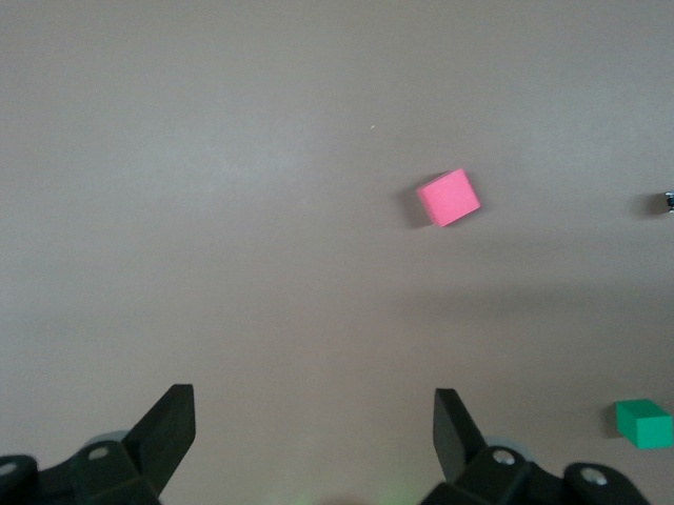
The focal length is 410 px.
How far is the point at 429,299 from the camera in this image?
2.079 ft

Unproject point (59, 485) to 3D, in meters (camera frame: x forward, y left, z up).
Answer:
(0.100, 0.069, -0.056)

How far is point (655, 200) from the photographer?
0.591m

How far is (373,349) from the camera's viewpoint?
2.137 feet

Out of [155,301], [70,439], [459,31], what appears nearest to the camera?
[459,31]

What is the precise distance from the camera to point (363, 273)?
633mm

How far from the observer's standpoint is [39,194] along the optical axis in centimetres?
64.2

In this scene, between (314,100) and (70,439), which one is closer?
(314,100)

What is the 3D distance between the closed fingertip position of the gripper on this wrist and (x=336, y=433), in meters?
0.563

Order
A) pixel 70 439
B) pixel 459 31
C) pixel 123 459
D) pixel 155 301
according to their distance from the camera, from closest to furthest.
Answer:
pixel 123 459 → pixel 459 31 → pixel 155 301 → pixel 70 439

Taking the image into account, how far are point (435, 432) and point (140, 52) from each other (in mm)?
667

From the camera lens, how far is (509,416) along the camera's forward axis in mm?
655

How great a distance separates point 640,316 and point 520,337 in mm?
182

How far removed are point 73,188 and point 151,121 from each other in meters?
0.168

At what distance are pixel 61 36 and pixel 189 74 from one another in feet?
0.652

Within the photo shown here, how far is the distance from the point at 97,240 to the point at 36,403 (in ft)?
1.036

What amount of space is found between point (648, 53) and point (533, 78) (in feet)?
0.510

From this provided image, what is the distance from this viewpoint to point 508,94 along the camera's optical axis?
22.85 inches

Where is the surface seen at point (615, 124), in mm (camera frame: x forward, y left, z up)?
(578, -394, 190)

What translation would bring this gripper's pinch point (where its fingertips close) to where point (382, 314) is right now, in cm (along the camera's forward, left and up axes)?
(47.7, -7.7, -2.7)

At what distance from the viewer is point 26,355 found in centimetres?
68.6

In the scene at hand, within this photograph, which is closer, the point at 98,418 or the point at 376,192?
the point at 376,192

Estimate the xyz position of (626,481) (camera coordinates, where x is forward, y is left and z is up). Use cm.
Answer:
(9.5, -6.7, -5.3)

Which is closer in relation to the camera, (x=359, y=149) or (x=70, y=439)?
(x=359, y=149)

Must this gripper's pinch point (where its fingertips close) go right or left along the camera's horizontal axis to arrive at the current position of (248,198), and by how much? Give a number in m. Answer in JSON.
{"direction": "left", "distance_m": 0.131}

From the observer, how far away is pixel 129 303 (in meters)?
0.662

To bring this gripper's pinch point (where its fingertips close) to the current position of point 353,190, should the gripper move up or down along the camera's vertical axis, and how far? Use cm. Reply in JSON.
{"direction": "up", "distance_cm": 16.2}
